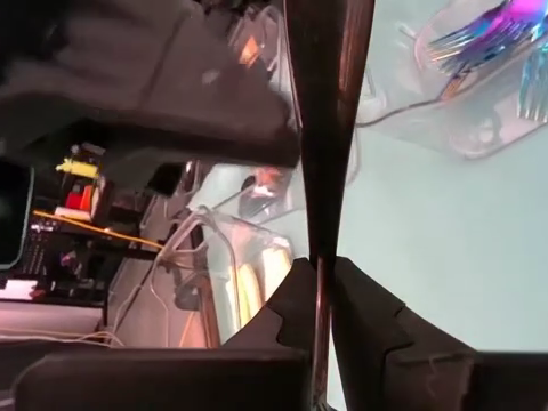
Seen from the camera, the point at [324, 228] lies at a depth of 0.09 m.
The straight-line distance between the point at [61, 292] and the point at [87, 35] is 2.71 m.
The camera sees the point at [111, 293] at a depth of 4.52 m.
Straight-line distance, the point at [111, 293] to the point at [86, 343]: 0.64 m.
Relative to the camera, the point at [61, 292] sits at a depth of 2.38 m.
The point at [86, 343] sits 4.04 m from the camera.
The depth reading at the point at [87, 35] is 0.09 m.
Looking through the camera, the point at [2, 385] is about 3.13 m away.
